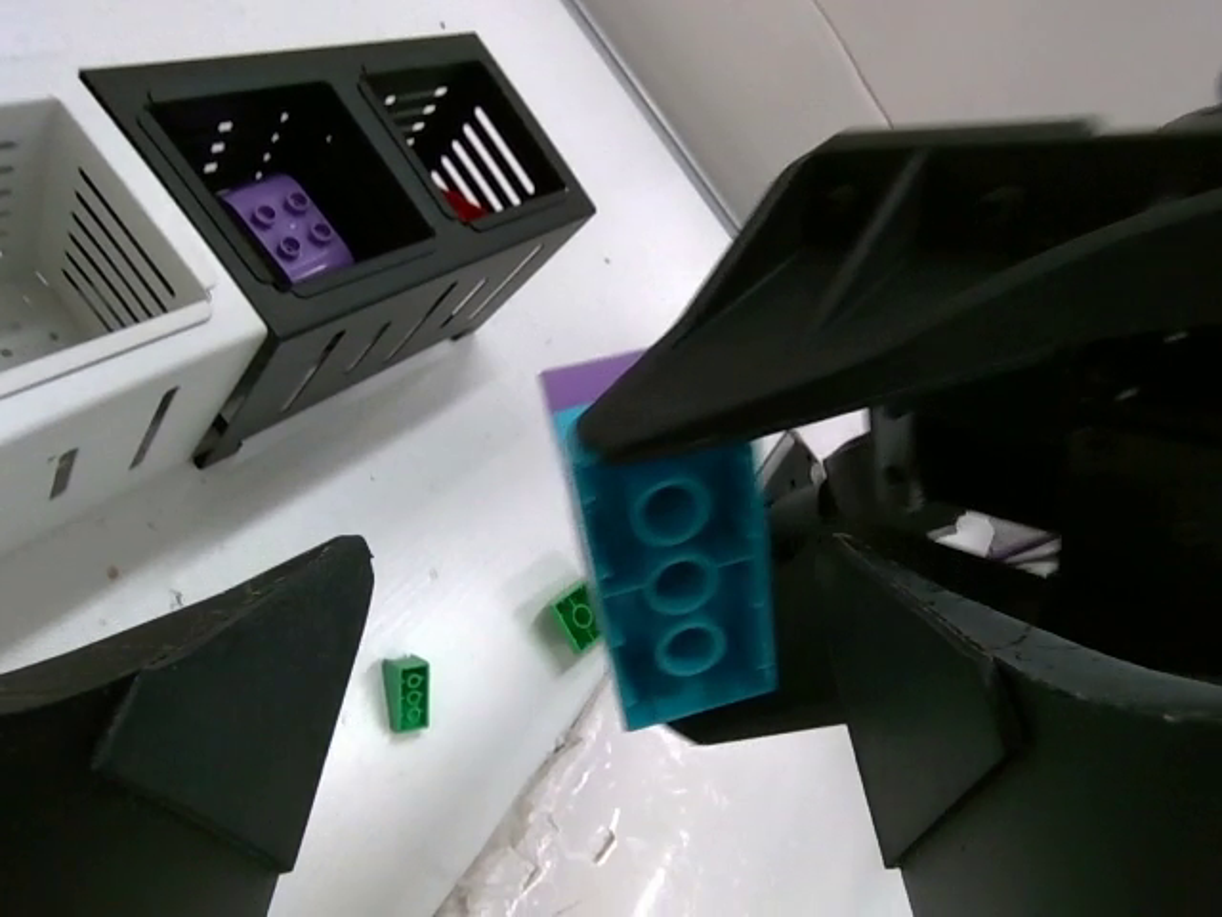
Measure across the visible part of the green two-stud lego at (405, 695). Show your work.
True size: about 3.5 cm
Endpoints: (405, 658), (405, 730)
Size in pixels = 730 - 658 = 72 px
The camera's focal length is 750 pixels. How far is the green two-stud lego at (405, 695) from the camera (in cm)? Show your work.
Depth = focal length * true size / size in pixels = 750 * 3.5 / 72 = 36.5 cm
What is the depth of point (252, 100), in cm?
27.8
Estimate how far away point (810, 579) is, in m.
0.175
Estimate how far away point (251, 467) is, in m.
0.355
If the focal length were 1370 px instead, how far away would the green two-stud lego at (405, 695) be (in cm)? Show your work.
Depth = focal length * true size / size in pixels = 1370 * 3.5 / 72 = 66.6 cm
